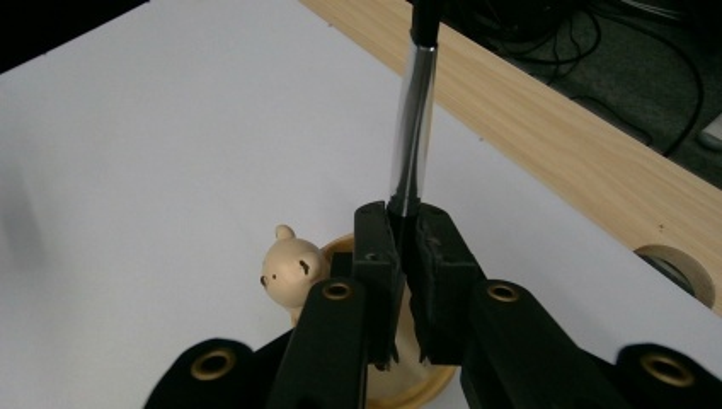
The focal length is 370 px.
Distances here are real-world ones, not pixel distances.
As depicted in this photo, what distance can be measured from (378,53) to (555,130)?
187 mm

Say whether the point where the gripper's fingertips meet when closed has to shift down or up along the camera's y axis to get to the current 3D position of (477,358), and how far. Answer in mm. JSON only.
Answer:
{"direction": "down", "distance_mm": 23}

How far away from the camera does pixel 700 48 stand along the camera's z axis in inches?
50.66

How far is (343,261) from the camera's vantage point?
0.308 feet

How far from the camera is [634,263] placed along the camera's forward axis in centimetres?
22.5

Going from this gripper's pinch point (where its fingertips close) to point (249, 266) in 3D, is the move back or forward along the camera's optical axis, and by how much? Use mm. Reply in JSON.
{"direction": "forward", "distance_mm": 143}

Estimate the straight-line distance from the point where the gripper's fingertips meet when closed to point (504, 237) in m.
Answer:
0.158

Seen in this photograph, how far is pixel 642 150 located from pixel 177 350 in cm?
36.9

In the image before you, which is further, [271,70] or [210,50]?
[210,50]

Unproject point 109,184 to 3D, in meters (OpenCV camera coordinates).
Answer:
(-0.213, -0.017, 0.312)

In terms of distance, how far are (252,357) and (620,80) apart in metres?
1.595

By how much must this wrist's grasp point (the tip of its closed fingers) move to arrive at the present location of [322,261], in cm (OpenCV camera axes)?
(-2.3, 1.5, 2.6)

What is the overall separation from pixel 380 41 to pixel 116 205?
29.4 centimetres

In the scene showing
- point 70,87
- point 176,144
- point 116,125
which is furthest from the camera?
point 70,87

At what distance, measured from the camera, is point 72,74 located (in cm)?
39.2

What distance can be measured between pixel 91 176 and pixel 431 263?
347mm

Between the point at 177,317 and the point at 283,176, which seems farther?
the point at 283,176

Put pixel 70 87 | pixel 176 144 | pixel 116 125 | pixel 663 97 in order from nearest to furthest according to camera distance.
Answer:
pixel 176 144
pixel 116 125
pixel 70 87
pixel 663 97

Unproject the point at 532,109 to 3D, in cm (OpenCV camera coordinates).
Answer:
(15.0, -8.3, 32.3)

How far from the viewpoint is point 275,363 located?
0.065 metres

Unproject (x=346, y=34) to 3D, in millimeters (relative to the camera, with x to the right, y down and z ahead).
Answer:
(-15, -185, 404)

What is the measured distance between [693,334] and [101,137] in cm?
46.6

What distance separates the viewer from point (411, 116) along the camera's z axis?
84 millimetres

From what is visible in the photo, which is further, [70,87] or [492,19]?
[492,19]

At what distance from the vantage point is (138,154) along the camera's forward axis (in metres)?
0.324

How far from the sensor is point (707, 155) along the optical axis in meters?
1.098

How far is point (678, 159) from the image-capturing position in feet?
3.630
